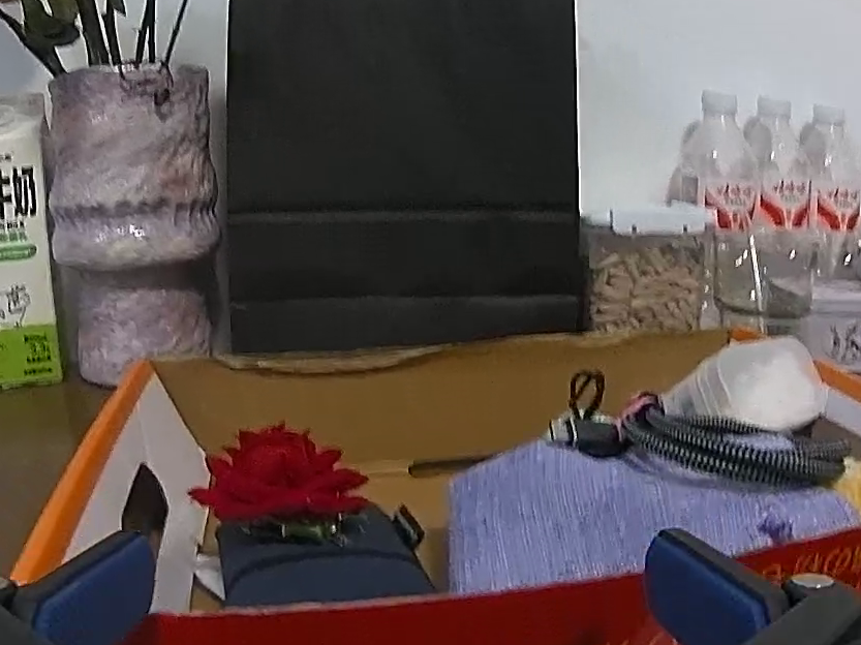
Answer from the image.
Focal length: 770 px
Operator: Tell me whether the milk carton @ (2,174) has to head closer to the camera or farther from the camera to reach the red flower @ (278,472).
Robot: closer
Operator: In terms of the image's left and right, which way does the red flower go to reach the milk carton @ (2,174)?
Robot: left
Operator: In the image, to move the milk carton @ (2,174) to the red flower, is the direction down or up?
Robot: down
